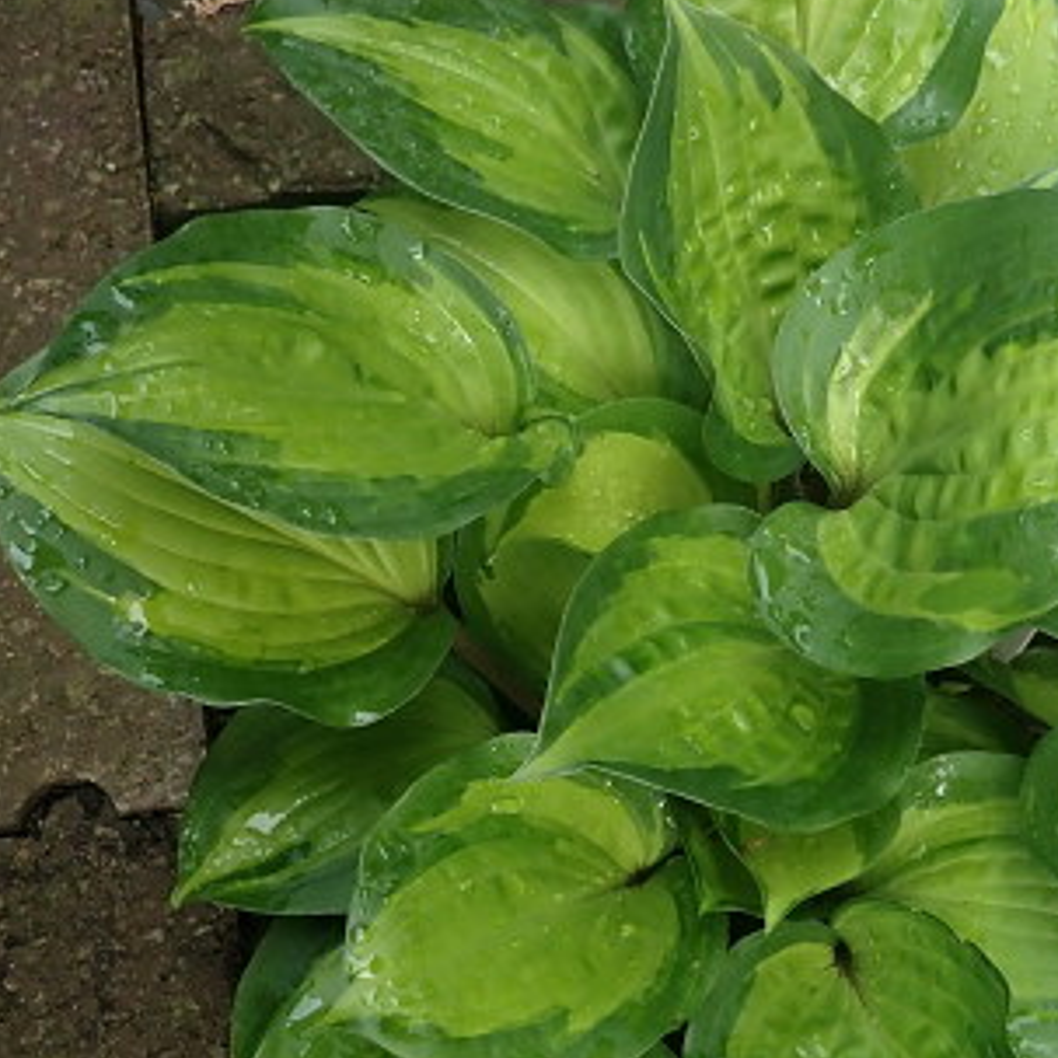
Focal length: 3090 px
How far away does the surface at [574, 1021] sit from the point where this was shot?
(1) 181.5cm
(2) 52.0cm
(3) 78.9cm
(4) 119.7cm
(3) 78.9cm
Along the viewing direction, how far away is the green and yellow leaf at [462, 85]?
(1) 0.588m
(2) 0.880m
(2) 0.880m
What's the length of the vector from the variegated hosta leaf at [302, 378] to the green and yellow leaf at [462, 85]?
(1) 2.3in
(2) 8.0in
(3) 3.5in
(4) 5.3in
(4) 5.3in
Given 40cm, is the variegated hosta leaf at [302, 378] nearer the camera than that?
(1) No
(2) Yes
(1) No
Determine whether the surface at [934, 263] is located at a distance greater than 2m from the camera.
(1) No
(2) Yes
(1) No
